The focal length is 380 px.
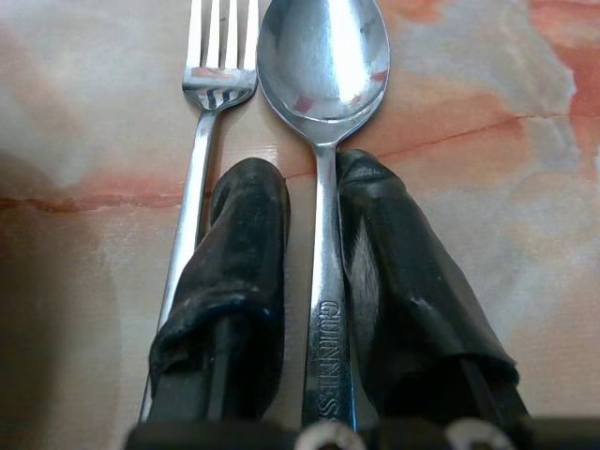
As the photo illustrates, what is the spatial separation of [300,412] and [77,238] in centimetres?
7.0

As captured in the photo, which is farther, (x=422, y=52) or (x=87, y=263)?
(x=422, y=52)

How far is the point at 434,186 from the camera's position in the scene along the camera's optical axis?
4.20 inches

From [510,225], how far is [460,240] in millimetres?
15

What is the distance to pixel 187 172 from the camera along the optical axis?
0.099 meters

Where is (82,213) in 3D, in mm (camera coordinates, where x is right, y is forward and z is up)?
(-57, 98, 1)

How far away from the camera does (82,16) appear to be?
0.122 meters

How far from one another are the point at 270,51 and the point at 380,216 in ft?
0.225

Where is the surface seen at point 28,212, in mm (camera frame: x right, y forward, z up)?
(-71, 98, 2)

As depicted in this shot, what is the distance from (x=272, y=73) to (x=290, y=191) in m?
0.037

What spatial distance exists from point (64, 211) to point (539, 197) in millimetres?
131

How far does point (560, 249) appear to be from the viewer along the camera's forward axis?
9.7cm

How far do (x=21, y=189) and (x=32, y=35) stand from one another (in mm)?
56

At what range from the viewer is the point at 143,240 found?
9.6 centimetres

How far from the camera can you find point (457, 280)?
0.062 m

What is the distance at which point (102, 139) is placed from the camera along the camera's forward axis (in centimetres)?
10.6

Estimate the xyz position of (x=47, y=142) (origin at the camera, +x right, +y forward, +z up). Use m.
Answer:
(-0.071, 0.104, 0.021)

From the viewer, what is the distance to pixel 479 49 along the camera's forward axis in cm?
12.3

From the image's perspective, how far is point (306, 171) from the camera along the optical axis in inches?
4.08
